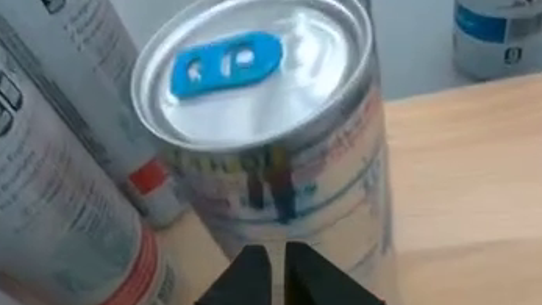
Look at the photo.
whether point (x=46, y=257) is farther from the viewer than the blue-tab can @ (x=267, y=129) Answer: yes
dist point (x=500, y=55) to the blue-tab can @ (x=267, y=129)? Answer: 23.7 centimeters
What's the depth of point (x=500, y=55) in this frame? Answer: 29.8 centimeters
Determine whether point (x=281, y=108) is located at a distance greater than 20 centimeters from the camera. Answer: no
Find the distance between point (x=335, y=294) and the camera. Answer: 7.8 centimeters
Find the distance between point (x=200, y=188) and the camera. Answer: 11.7 centimeters
